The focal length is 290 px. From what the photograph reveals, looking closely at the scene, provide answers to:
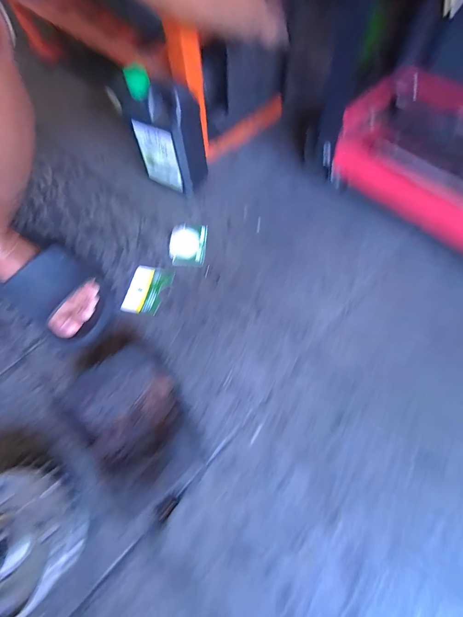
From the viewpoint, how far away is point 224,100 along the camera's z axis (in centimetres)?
62.9

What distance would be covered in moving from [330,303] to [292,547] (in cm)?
31.2

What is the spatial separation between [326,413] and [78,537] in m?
0.303

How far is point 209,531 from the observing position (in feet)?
1.101

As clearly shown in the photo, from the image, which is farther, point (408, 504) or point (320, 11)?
point (320, 11)

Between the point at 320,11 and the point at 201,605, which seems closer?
the point at 201,605

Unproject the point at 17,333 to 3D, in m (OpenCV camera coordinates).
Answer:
(-0.331, 0.039, 0.455)

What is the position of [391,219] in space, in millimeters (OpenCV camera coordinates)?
(248, -137, 455)

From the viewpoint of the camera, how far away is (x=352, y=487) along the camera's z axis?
0.339m

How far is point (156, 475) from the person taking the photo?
0.324 metres

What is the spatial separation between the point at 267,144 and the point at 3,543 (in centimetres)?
72.2

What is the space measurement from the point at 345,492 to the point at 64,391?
1.267ft

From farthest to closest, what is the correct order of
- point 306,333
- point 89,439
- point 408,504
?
point 306,333
point 89,439
point 408,504

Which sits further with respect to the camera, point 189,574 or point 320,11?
point 320,11

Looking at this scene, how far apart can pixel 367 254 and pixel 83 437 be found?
482 millimetres

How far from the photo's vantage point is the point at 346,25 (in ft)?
1.388

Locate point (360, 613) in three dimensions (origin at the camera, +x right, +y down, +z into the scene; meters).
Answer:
(0.130, 0.307, 0.296)

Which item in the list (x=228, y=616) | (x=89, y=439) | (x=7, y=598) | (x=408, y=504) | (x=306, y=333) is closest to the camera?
(x=7, y=598)

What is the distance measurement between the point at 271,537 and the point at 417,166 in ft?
1.783

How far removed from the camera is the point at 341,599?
30.2 cm

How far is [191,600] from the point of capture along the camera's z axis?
309mm

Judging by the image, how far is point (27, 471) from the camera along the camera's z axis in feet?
1.039

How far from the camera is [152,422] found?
13.99 inches
